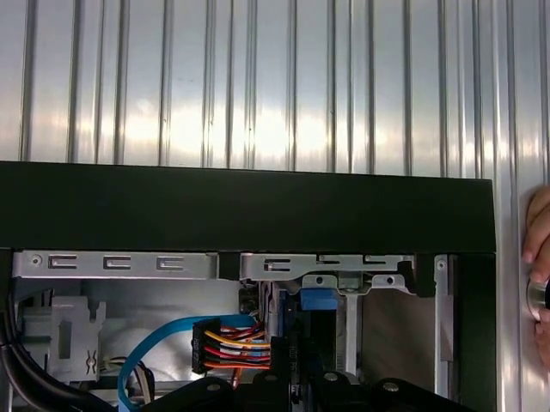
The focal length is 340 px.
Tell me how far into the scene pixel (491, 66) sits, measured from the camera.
361 mm
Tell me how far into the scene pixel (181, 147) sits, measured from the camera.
320 mm
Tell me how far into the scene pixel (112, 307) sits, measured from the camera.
302 mm
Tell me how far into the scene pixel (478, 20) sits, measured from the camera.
363 mm
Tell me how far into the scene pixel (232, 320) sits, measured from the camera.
210 mm
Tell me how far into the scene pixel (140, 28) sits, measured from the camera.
320 mm
